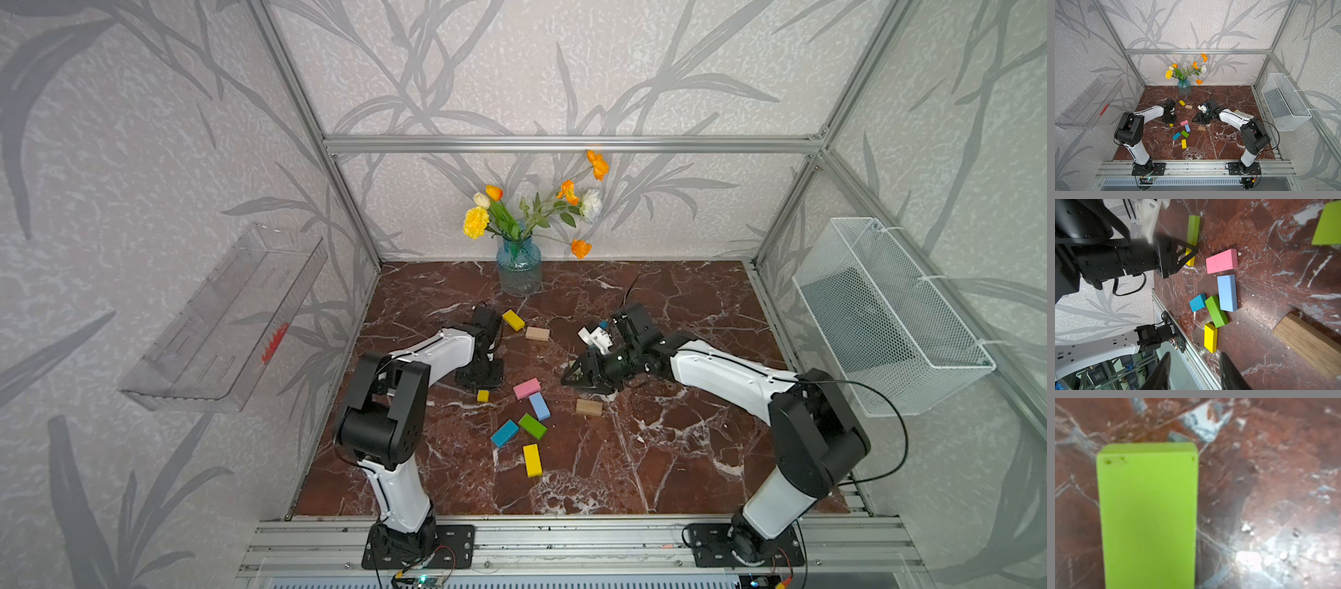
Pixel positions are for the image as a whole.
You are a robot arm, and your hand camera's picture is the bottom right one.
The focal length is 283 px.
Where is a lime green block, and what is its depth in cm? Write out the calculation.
Location: (1148, 537)
Edge pixels: (1102, 539), (1195, 538)
Apparent size = √((1195 − 1102)² + (539 − 538)²) = 93 px
True size ≈ 2.4 cm
Distance = focal length × true size ÷ apparent size = 283 × 2.4 ÷ 93 = 7.3 cm
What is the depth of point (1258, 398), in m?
0.07
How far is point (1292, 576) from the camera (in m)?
0.09
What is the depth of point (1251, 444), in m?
0.08
